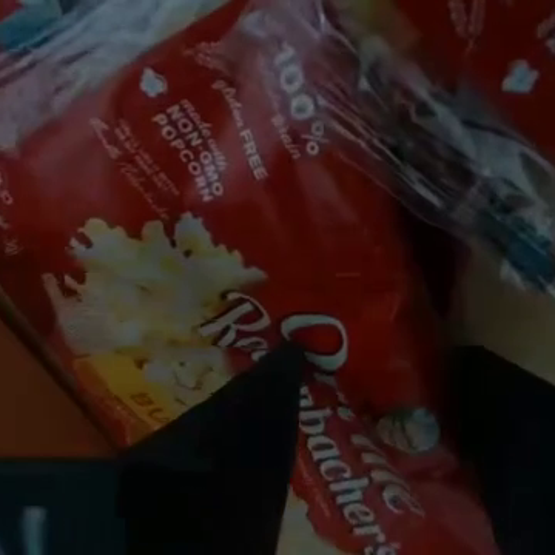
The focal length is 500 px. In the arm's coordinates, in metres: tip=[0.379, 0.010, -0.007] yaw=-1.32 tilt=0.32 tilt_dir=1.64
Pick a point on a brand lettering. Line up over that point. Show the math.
Brand lettering: at (326, 443)
Where the gripper would land: (386, 369)
Gap right in the picture ≈ -0.011 m
Gap up in the picture ≈ -0.016 m
Picture right, in the arm's axes = (cos(yaw), sin(yaw)) = (cos(-1.32), sin(-1.32)) = (0.248, -0.969)
Picture up, in the arm's axes = (-sin(yaw), cos(yaw)) = (0.969, 0.248)
Move = gap right × picture right + gap up × picture up = -0.011 × (0.248, -0.969) + (-0.016) × (0.969, 0.248) = (-0.018, 0.007) m
New position = tip + move = (0.379, 0.010) + (-0.018, 0.007) = (0.361, 0.017) m
Length of the move = √((-0.018)² + 0.007²) = 0.019 m
Already lined up (within 0.02 m)? 0.019 < 0.02, so yes
